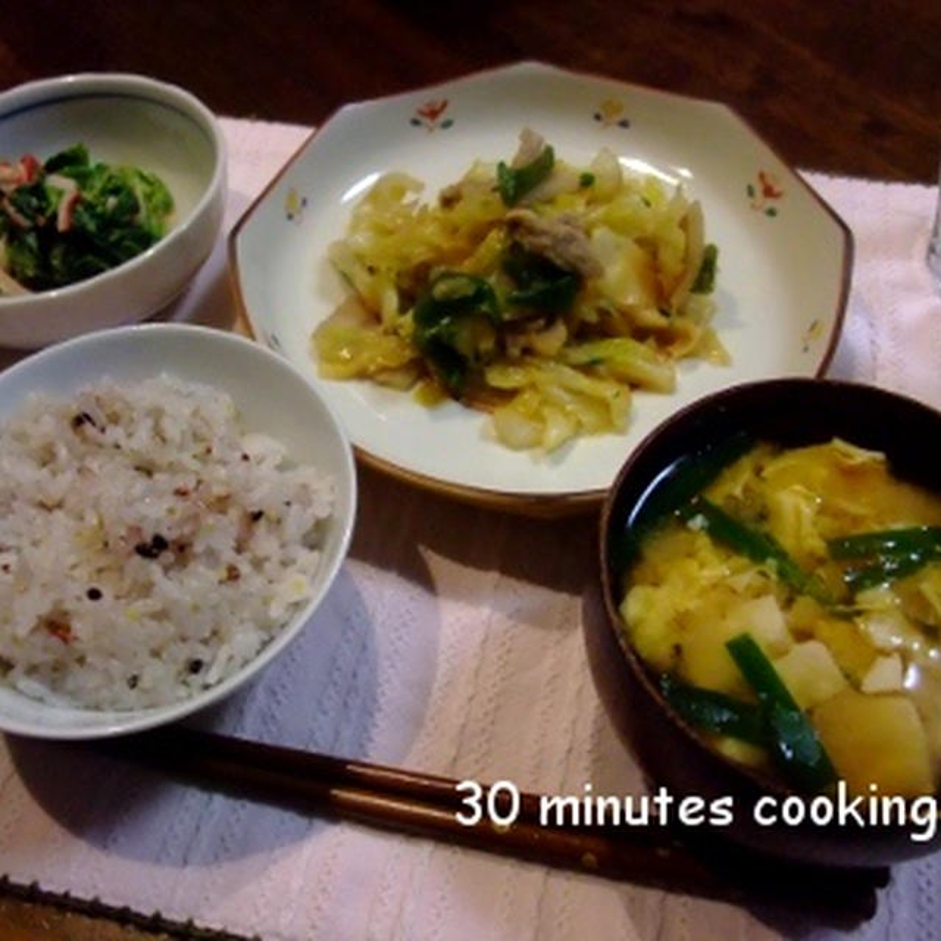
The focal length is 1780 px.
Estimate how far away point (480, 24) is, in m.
0.77
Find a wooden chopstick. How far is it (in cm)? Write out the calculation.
Position in the image: (513, 838)
Endpoints: (90, 744), (872, 903)
Apparent span = sqrt((872 - 90)^2 + (903 - 744)^2) = 798 px
True span: about 21.1 cm
Depth = focal length * true span / apparent span = 1780 * 21.1 / 798 = 47.1 cm
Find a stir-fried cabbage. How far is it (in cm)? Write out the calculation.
Position in the image: (527, 293)
Endpoints: (318, 328), (712, 287)
Apparent span = sqrt((712 - 318)^2 + (328 - 287)^2) = 396 px
True span: about 13.0 cm
Depth = focal length * true span / apparent span = 1780 * 13.0 / 396 = 58.4 cm
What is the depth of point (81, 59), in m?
0.76
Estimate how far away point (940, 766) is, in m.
0.43
